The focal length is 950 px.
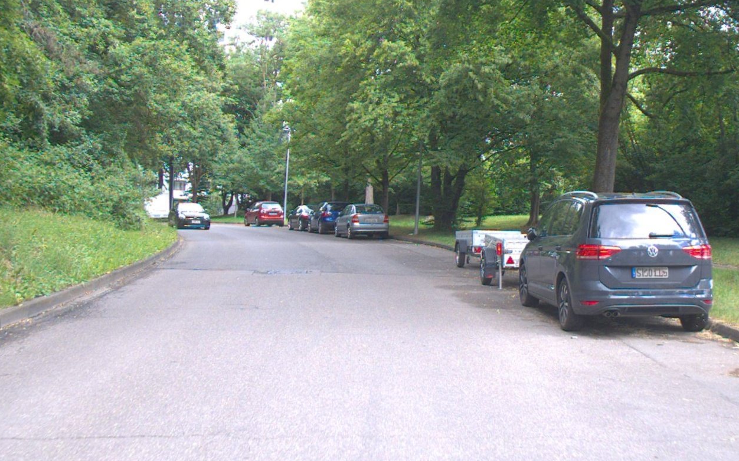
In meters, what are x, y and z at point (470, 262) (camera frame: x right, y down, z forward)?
(2.61, 0.77, 24.43)

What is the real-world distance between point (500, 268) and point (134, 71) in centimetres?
2040

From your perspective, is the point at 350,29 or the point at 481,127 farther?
the point at 350,29

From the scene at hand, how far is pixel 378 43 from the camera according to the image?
38.1 m

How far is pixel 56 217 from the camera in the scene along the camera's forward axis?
921 inches

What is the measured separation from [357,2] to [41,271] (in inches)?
1041

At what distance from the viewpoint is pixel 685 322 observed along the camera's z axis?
12.0m

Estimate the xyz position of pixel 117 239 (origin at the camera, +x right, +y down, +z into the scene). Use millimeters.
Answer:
(-6180, 190, 24180)

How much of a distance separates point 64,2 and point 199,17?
37.3 ft

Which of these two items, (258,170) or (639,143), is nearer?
(639,143)

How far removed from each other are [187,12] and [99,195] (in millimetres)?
9275

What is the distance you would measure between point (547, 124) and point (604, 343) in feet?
88.3

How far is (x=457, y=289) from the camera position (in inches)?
652

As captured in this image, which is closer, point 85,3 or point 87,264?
point 87,264

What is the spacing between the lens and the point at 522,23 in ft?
101

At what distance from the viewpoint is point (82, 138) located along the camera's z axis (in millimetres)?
31435

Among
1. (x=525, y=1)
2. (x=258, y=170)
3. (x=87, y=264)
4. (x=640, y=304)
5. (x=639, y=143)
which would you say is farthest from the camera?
(x=258, y=170)

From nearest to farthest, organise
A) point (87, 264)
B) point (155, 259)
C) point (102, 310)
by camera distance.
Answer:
point (102, 310) → point (87, 264) → point (155, 259)

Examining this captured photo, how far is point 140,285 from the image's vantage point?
1768 centimetres

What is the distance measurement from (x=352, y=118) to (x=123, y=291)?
21.2 metres

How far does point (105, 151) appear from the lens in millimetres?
33637

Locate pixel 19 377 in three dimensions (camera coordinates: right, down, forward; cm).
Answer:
(-305, 122, 871)

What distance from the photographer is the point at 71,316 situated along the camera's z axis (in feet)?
43.6
